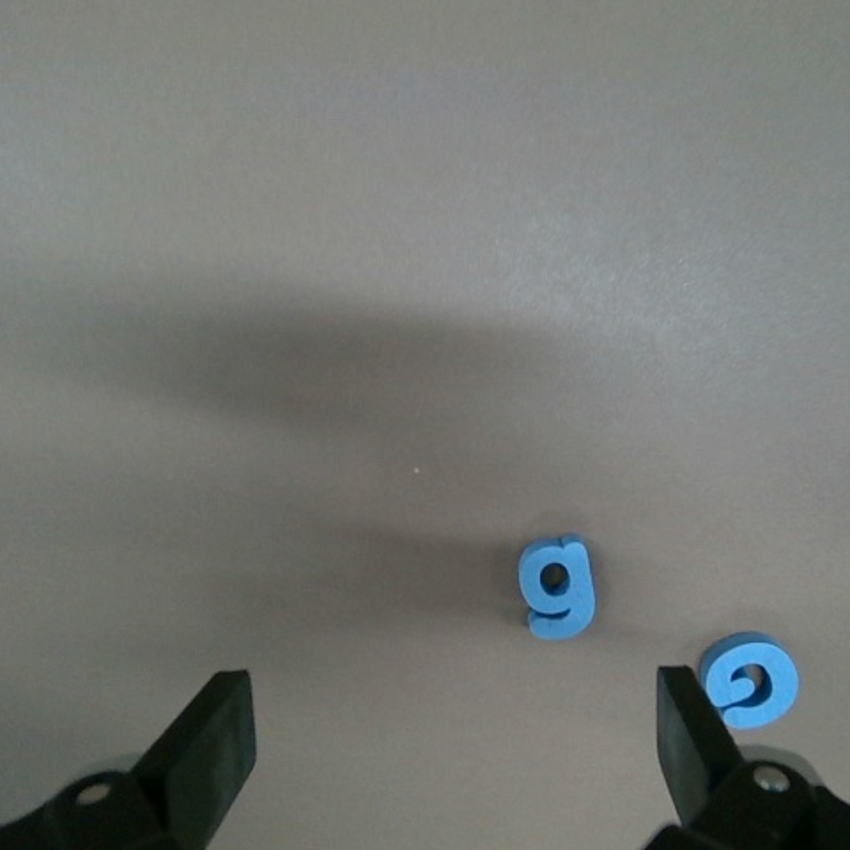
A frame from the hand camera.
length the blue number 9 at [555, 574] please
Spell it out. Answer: three centimetres
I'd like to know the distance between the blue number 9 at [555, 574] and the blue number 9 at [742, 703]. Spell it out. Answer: eight centimetres
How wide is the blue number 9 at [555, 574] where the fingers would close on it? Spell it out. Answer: two centimetres
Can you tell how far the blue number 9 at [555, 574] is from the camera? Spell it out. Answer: twenty-three centimetres
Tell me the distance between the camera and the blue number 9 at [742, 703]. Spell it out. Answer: twenty-three centimetres
